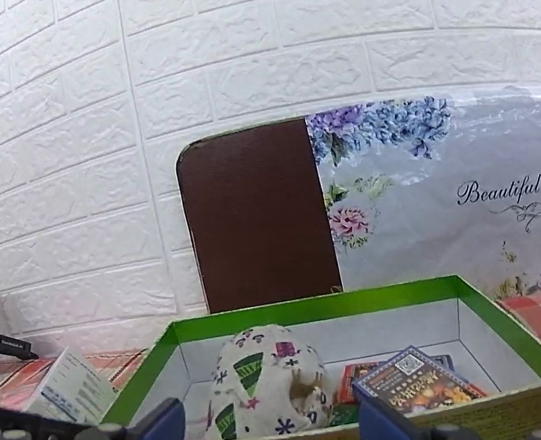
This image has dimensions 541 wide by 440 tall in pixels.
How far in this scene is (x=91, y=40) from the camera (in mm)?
539

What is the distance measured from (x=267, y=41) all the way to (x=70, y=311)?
0.467m

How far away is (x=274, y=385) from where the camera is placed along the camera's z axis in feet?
0.833

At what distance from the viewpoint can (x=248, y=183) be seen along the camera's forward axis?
515mm

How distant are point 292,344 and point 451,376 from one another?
11.6cm

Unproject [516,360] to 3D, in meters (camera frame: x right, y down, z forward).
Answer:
(0.169, 0.089, 0.250)

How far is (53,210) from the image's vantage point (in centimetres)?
57.6

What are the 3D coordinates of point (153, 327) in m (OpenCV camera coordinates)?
(-0.163, 0.145, 0.574)

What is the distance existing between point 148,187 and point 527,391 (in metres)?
0.491

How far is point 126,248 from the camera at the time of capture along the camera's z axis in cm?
56.7

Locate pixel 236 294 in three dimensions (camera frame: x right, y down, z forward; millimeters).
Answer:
(-43, 92, 533)

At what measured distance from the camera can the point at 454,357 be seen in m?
0.350

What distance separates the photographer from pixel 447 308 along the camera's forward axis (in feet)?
1.240

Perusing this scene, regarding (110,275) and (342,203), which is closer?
(342,203)

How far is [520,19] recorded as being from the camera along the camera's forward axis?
1.512ft

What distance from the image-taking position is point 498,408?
6.91 inches

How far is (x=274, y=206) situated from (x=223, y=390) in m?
0.272

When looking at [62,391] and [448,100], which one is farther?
[448,100]

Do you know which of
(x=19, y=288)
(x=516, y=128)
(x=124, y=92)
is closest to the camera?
(x=516, y=128)

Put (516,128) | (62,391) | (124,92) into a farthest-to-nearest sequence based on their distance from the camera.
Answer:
(124,92) > (516,128) > (62,391)

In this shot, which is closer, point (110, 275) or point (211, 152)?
point (211, 152)

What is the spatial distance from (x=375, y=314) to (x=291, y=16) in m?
0.371

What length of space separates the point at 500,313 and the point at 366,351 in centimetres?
14.7
